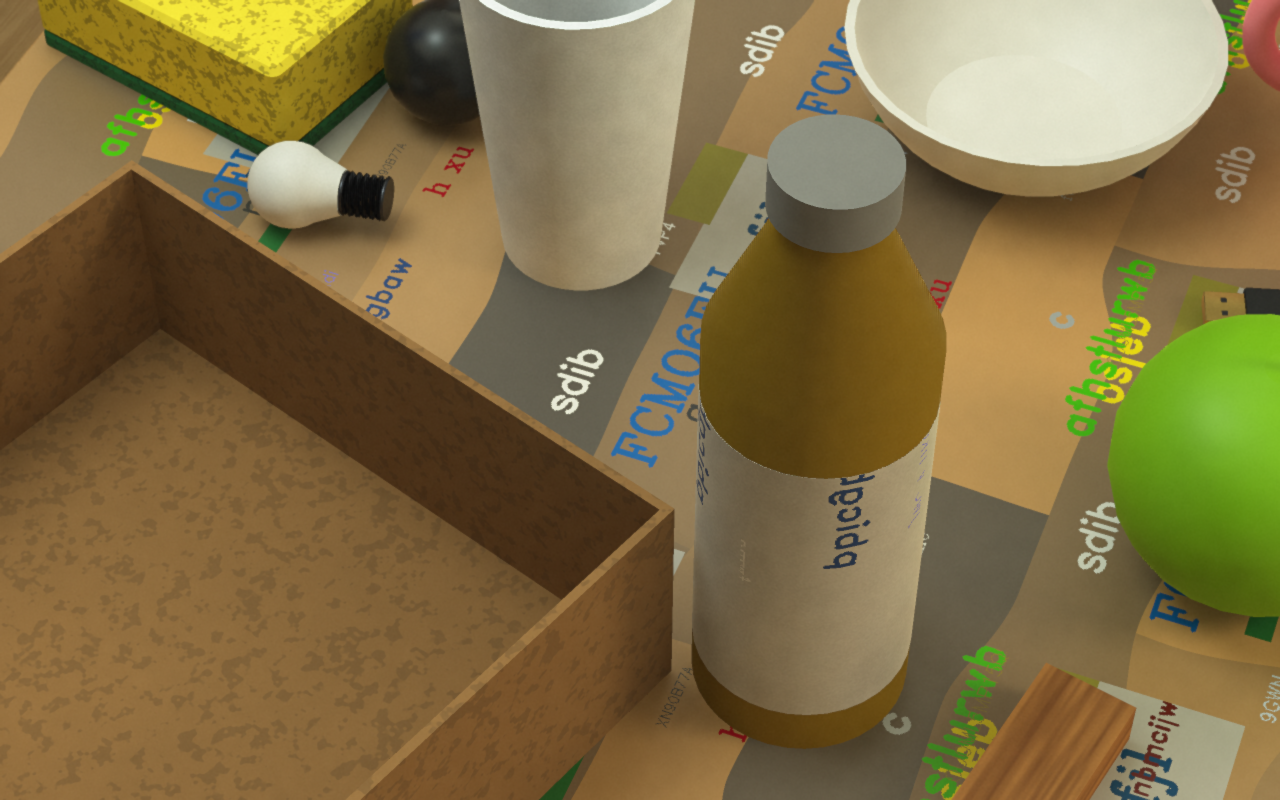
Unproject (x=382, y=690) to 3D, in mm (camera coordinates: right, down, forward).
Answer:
(-67, 76, 724)

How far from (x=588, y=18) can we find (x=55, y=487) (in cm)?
20.4

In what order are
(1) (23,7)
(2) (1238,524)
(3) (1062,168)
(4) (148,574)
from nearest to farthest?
(2) (1238,524), (4) (148,574), (3) (1062,168), (1) (23,7)

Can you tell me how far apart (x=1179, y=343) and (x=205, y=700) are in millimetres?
270

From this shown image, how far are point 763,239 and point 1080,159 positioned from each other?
0.217 meters

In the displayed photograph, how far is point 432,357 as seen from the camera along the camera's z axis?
71.6 cm

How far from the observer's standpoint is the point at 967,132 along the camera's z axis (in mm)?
866

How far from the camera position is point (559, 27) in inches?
29.02

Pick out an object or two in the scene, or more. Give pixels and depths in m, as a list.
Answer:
- ball [432, 64]: 0.844 m
- bulb [313, 188]: 0.825 m

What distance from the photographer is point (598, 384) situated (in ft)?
2.624

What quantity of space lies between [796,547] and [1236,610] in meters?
0.138

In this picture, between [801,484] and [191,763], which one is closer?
[801,484]

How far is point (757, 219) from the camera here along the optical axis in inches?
33.28

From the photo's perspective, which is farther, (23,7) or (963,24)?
(23,7)

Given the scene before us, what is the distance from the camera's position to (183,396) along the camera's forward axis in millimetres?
792

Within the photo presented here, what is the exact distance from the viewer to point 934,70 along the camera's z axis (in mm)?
881

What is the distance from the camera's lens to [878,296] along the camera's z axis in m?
0.613

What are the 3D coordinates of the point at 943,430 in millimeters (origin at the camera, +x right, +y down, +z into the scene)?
(86, 9, 788)
